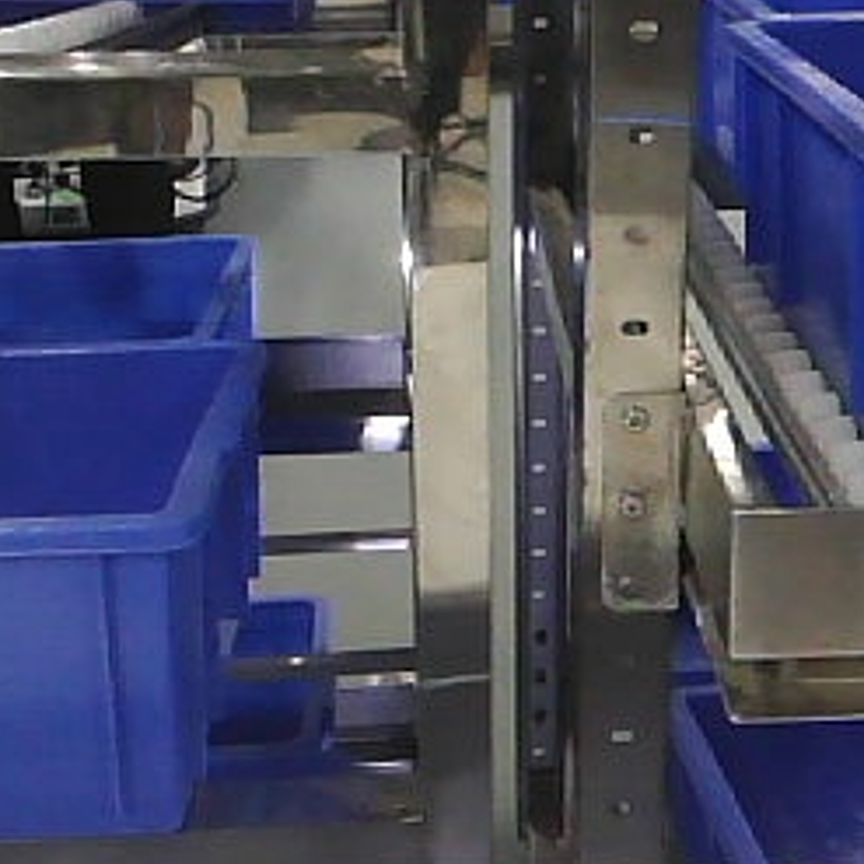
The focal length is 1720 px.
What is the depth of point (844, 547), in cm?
73.3
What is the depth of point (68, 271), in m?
1.558
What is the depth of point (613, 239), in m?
0.812
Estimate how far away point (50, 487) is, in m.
1.150
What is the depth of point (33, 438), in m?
1.147
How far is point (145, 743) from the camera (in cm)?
85.8
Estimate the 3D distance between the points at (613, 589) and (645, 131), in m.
0.245
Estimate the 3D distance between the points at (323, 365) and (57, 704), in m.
0.768
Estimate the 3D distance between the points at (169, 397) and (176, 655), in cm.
31.9
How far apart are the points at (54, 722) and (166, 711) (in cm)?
5.7
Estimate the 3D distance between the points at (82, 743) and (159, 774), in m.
0.041
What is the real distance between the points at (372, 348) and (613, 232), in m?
0.819
